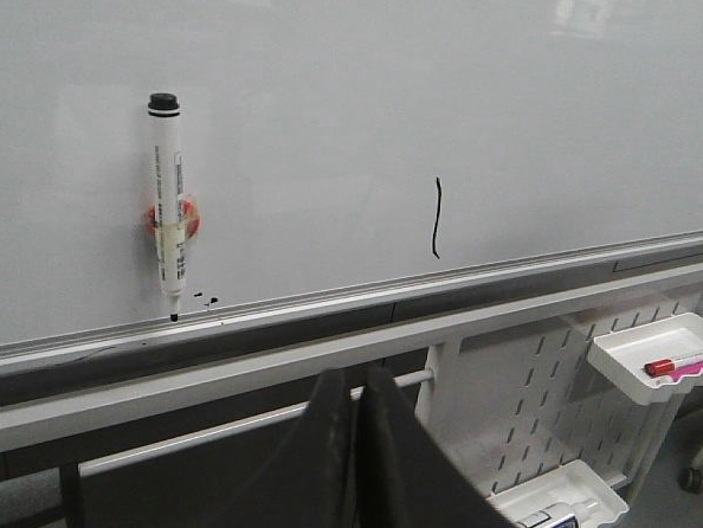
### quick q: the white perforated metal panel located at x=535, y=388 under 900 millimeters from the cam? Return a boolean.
true

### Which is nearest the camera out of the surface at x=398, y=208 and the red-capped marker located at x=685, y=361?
the surface at x=398, y=208

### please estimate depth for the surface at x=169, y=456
about 440 millimeters

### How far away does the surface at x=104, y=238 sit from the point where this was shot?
about 330 millimeters

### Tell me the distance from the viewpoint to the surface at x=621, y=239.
about 604 millimeters

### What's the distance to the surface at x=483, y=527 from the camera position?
about 67 millimeters

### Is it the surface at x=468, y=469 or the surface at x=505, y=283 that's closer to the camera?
the surface at x=505, y=283

